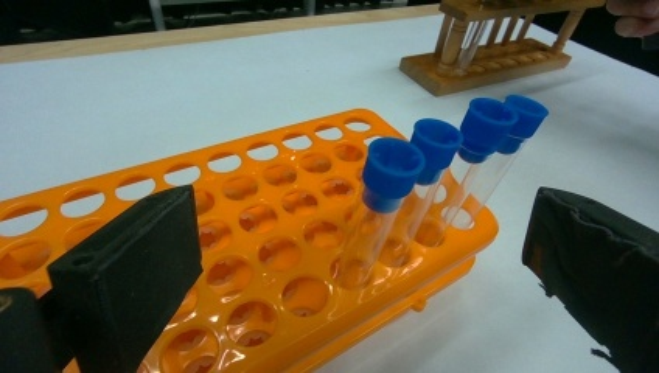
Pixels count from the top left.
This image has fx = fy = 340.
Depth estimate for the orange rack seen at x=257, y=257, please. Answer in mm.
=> roughly 144mm
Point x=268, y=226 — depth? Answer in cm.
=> roughly 16.4cm
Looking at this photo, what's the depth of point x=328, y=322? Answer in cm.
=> roughly 12.7cm
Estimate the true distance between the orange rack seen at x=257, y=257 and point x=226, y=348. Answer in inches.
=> roughly 1.5in
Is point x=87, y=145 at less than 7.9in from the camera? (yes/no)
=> no
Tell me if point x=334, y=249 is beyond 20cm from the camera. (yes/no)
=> no
